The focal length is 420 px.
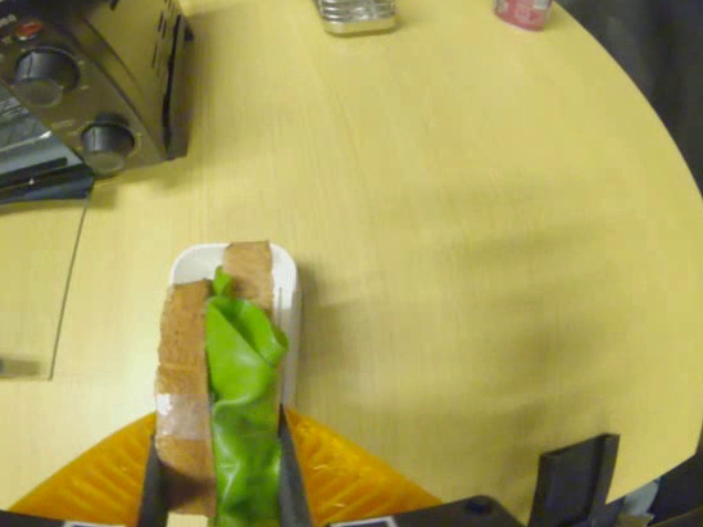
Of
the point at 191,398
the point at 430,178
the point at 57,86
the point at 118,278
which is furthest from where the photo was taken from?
the point at 430,178

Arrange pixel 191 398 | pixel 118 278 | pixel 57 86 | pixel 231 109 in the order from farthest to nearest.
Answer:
pixel 231 109, pixel 118 278, pixel 57 86, pixel 191 398

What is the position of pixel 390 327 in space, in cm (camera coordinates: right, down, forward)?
(2.4, 4.3, 24.6)

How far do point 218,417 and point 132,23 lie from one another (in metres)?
0.293

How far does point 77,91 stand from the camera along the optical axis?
0.191 m

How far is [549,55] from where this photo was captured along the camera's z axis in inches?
14.26

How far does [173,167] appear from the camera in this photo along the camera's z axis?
0.305 m

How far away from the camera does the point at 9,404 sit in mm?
213

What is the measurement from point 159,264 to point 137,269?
17 mm

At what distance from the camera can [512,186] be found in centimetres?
29.3

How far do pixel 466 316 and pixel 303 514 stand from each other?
18.9 centimetres

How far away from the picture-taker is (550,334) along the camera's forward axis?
24.3 cm

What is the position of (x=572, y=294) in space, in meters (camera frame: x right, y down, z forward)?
(0.153, 0.023, 0.255)

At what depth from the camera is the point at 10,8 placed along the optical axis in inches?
4.56

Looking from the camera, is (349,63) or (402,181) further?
(349,63)

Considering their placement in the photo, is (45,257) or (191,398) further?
(45,257)

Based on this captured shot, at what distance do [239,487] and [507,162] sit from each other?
0.986 ft

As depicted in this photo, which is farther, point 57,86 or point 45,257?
point 45,257

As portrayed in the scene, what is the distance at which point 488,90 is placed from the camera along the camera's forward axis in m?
0.337

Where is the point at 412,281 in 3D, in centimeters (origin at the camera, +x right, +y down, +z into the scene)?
(3.8, 1.3, 26.0)

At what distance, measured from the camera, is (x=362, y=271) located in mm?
263

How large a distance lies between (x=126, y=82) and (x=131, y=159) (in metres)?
0.081

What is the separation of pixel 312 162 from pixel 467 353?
0.611ft
